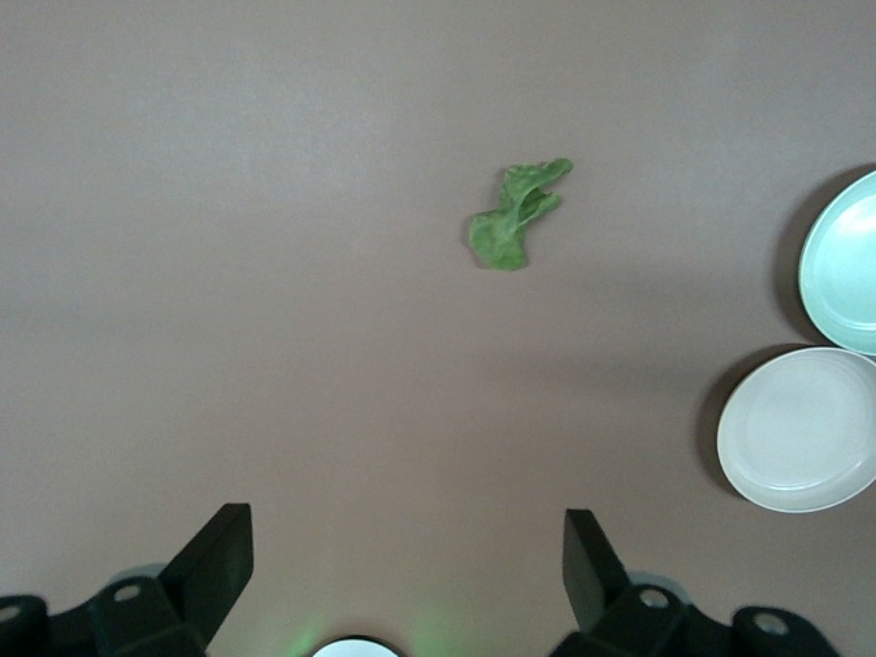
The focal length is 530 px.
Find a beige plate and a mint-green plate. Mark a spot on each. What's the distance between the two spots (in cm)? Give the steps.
Beige plate: at (801, 429), depth: about 60.1 cm
Mint-green plate: at (842, 260), depth: about 55.3 cm
Difference across the image: about 18.6 cm
Depth difference = 60.1 - 55.3 = 4.8 cm
Total distance = sqrt(difference across the image^2 + depth difference^2) = sqrt(18.6^2 + 4.8^2) = 19.2 cm
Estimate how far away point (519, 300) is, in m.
0.581
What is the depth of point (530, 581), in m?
0.668
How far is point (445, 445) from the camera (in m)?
0.626
